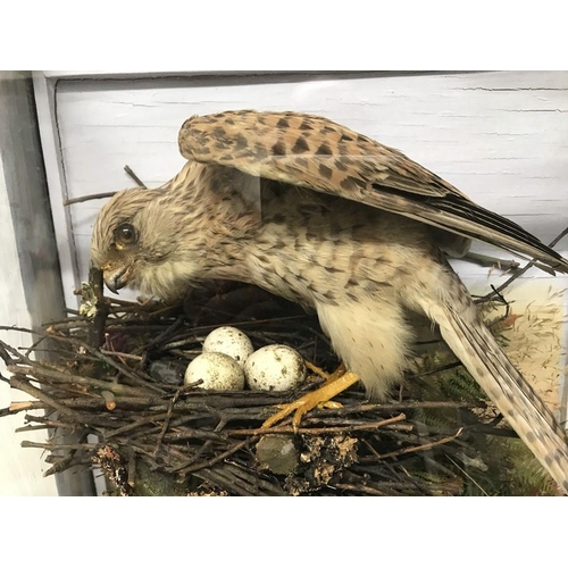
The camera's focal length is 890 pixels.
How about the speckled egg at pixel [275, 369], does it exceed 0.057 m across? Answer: No
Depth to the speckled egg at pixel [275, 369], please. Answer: 0.525 m
